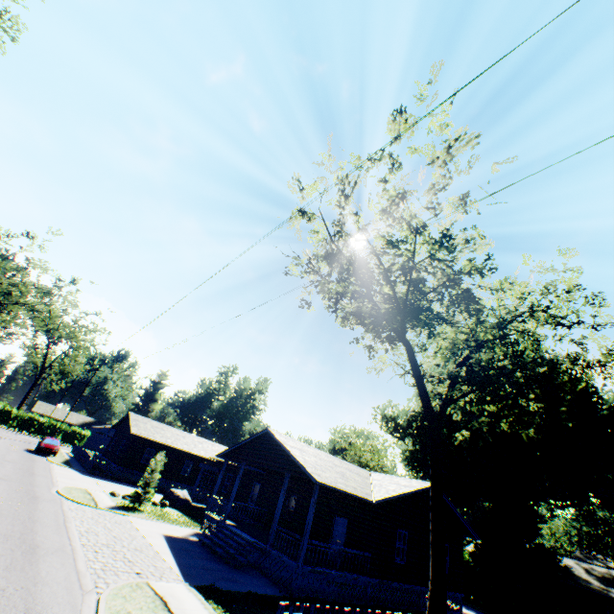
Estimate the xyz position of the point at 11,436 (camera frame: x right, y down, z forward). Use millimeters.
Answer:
(-38352, 16845, 39781)

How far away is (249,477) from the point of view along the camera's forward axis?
90.4 feet

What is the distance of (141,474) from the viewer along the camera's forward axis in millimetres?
34625

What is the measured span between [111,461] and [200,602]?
33549 millimetres

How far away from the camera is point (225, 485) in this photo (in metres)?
31.8

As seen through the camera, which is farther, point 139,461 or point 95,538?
point 139,461

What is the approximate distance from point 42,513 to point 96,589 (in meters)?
7.71

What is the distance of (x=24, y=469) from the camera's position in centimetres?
2180

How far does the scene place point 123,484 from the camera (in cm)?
2956

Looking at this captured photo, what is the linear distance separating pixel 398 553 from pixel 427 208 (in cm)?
2742

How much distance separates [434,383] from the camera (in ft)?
111

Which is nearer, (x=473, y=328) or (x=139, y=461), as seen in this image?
(x=473, y=328)

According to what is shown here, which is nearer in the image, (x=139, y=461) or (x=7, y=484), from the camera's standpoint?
(x=7, y=484)

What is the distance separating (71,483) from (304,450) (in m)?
17.6

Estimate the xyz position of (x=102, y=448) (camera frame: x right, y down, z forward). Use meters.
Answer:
(-28.69, 19.82, 43.00)

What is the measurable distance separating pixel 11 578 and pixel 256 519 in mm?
19406

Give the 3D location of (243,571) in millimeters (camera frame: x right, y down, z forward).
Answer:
(-3039, 12591, 14625)

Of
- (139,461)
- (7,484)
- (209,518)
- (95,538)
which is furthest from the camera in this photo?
(139,461)

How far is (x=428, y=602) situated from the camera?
31.1 feet

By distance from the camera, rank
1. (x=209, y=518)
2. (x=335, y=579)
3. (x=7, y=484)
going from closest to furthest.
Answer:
1. (x=335, y=579)
2. (x=7, y=484)
3. (x=209, y=518)

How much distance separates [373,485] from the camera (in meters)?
20.0

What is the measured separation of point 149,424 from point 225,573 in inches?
1188

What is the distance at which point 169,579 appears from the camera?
1083 centimetres
